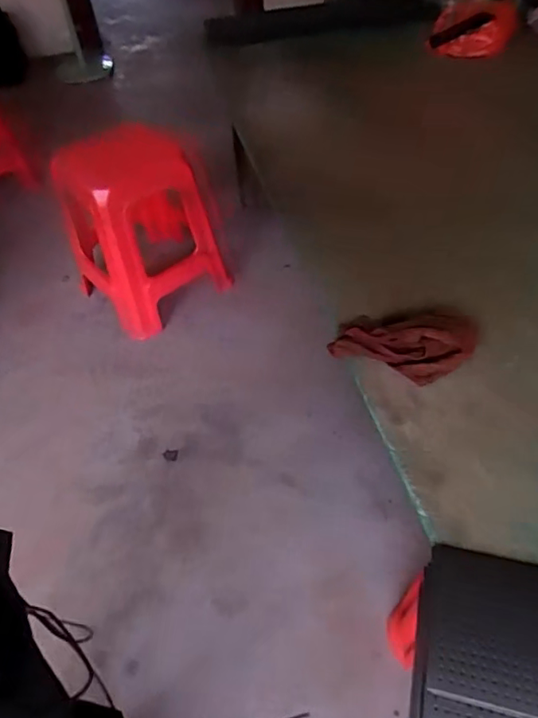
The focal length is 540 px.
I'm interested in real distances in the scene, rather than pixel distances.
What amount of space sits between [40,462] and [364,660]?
2.812 ft

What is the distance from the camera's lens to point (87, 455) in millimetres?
1315

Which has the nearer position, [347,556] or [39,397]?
[347,556]

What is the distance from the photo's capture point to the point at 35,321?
1.638 metres

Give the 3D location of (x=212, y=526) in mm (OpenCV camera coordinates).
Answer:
(-125, 367, 1179)

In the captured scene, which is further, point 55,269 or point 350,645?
point 55,269

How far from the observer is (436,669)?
45.7cm

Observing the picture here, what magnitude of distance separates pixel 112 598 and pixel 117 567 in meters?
0.065

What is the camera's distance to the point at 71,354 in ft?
5.113

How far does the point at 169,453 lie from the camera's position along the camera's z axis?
4.273 feet

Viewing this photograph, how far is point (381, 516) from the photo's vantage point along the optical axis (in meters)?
1.171

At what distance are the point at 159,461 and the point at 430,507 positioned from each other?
0.837 metres

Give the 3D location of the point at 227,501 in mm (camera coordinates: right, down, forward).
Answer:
(-95, 322, 1220)

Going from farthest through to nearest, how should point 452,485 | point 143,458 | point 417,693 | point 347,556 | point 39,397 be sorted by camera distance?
point 39,397, point 143,458, point 347,556, point 452,485, point 417,693

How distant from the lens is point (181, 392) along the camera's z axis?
1.432 m

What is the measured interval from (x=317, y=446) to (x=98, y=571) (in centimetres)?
55.6

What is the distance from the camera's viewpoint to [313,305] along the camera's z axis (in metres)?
1.507

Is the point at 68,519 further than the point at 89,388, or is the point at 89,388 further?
the point at 89,388

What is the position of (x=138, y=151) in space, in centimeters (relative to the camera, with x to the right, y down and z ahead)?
(-30.4, -48.5, 125.6)

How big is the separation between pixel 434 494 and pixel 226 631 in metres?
0.639

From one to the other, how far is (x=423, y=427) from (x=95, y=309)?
127.2 centimetres

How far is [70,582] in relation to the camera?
1.110 meters

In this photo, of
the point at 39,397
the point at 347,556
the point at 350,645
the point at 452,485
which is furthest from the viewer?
the point at 39,397
